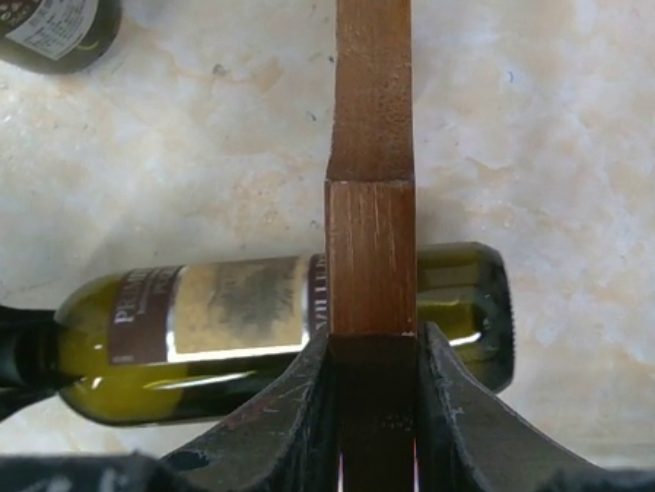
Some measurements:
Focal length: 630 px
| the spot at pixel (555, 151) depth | 0.357 m |
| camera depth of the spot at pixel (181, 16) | 0.367 m |
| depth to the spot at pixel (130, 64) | 0.370 m |
